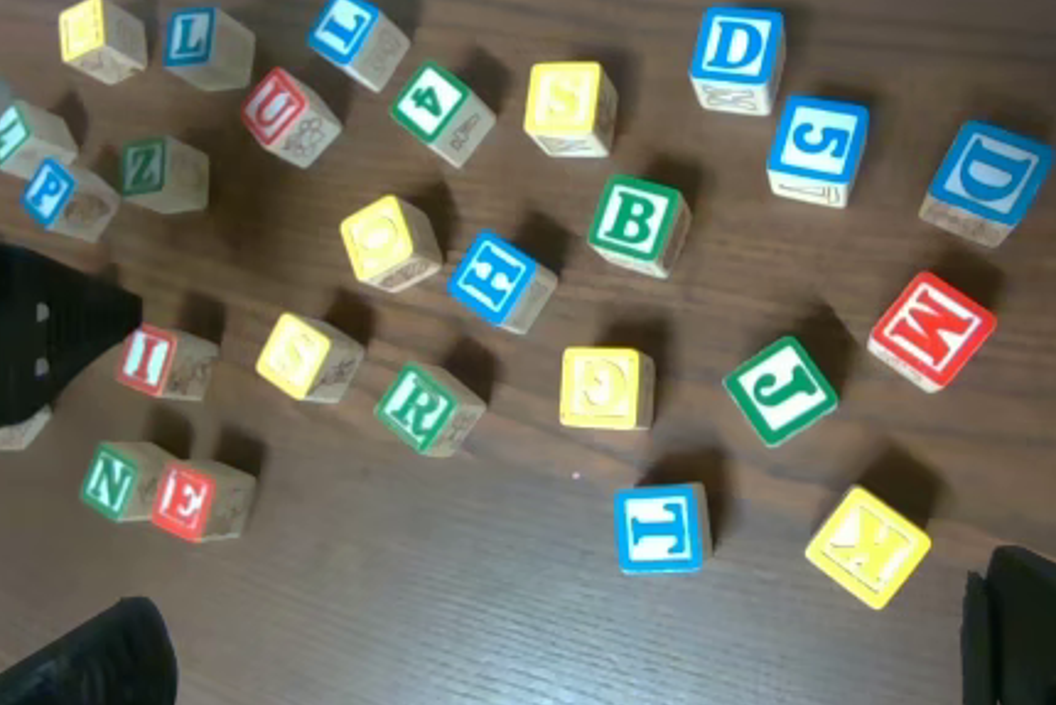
Q: Would a robot that believes the green cube at (x=639, y=227) is further left than the yellow cube at (x=868, y=546) in this view be mistaken?
A: no
Q: Pulling the yellow cube at (x=868, y=546) toward the side edge of the photo it's farthest from: left or right?
A: left
